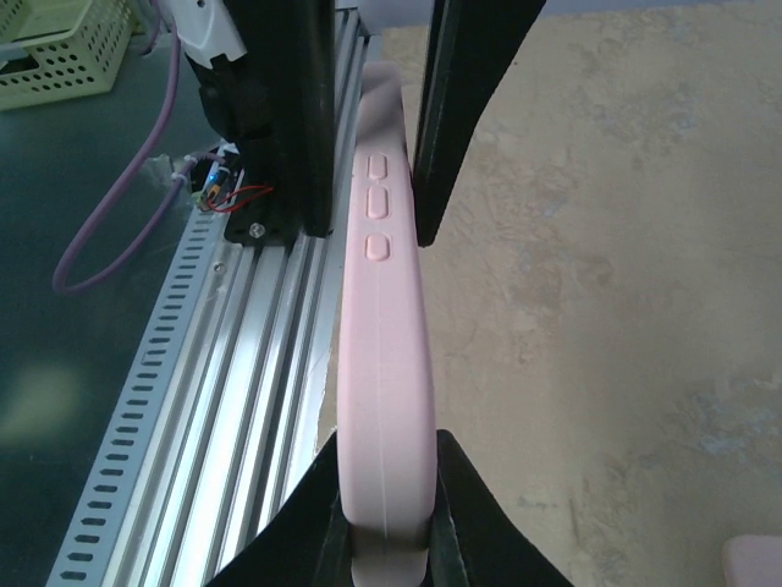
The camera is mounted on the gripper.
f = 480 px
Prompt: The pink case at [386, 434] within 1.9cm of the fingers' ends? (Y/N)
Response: N

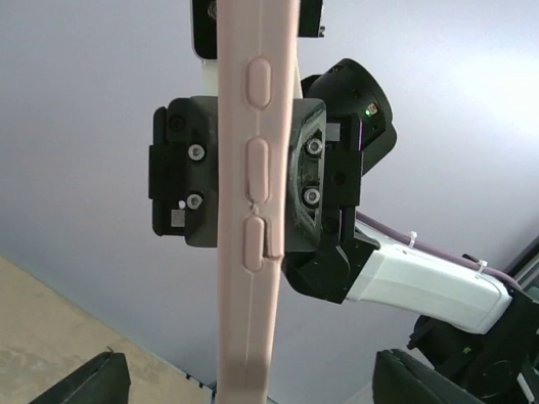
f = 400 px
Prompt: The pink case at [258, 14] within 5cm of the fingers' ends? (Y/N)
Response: N

